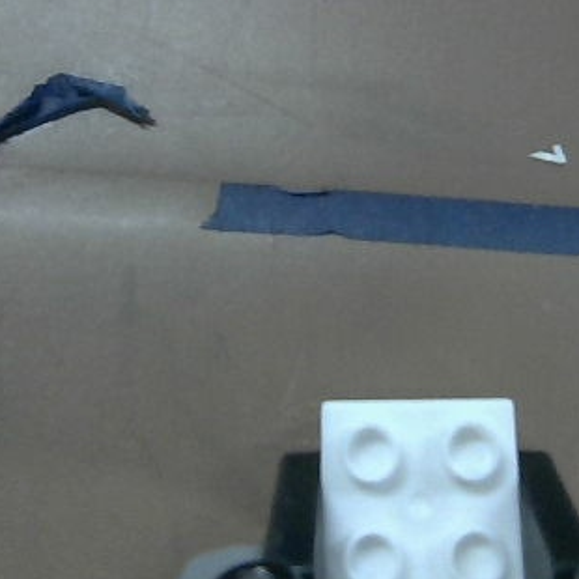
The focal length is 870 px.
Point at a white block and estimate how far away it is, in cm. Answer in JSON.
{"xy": [419, 522], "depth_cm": 14.1}
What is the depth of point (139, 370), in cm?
16.9
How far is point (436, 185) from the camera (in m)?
0.180
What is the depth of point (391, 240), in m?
0.177
